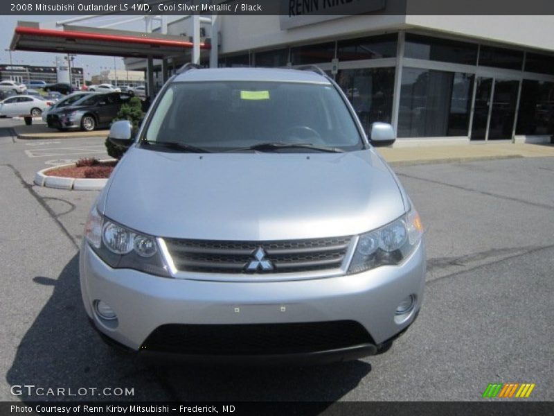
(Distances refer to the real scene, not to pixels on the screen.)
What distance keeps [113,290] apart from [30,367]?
109 centimetres

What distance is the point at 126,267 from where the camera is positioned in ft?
7.44

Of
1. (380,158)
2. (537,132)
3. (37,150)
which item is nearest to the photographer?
(380,158)

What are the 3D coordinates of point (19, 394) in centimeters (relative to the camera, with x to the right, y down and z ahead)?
(-146, 106, 256)

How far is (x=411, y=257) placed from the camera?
248cm

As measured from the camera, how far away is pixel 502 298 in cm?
393

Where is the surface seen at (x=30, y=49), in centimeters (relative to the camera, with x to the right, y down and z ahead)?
(-1111, -712, 2027)

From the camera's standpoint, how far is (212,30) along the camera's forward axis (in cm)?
2059

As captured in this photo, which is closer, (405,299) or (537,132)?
(405,299)

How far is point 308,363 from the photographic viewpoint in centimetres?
221

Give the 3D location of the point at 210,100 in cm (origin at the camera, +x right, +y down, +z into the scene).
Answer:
(-55, -89, 372)

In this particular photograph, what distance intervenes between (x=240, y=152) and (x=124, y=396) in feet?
5.59

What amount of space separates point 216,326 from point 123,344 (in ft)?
1.72

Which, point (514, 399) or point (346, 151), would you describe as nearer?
point (514, 399)

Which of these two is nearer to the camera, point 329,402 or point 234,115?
point 329,402

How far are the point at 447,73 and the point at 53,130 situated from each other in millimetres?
16251

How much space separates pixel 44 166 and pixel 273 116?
8.63 meters

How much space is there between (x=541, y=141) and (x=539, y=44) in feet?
17.1

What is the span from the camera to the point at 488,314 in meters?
3.63

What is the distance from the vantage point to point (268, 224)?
88.6 inches

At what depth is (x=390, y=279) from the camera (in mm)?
2326

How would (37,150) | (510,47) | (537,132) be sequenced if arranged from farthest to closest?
1. (537,132)
2. (510,47)
3. (37,150)

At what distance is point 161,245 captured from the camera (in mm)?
2223
